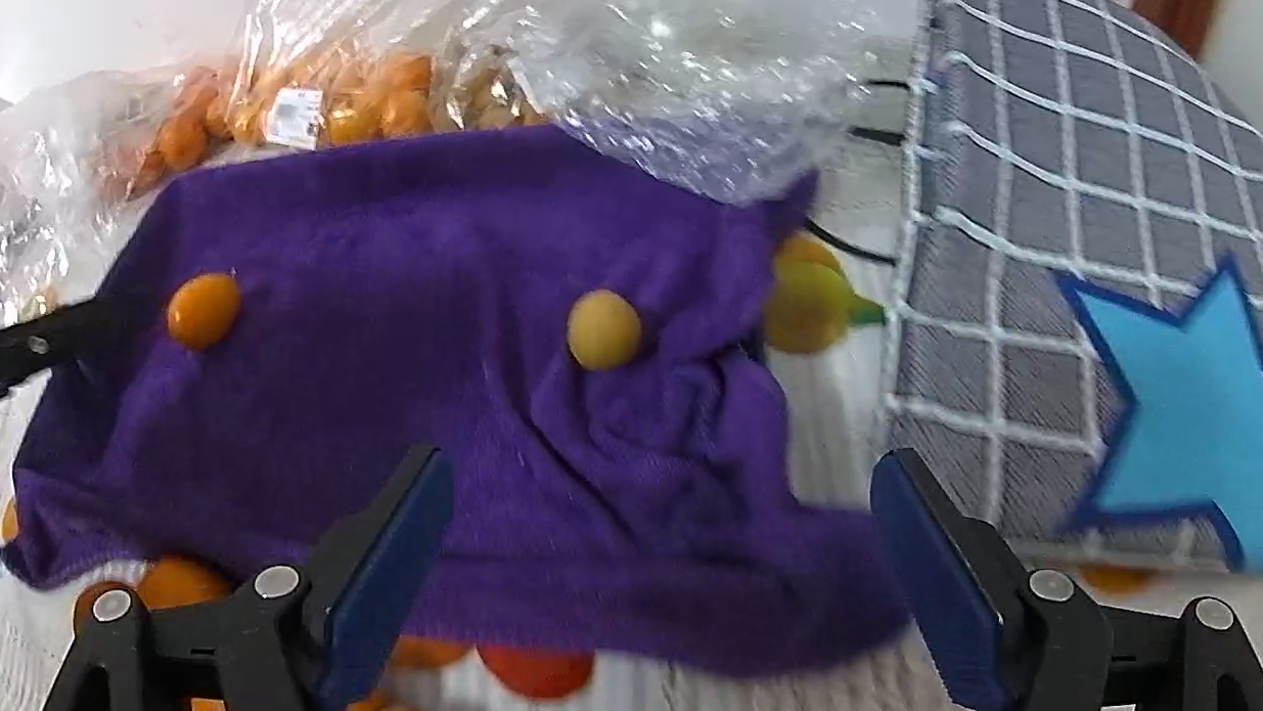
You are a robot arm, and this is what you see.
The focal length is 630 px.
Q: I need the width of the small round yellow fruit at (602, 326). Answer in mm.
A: About 27 mm
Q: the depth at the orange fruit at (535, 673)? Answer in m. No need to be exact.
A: About 0.16 m
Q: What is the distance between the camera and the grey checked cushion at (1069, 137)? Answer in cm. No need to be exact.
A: About 25 cm
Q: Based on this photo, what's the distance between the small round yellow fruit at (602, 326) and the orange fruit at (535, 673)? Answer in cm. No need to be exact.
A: About 12 cm
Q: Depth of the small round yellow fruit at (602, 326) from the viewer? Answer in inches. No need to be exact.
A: About 9 in
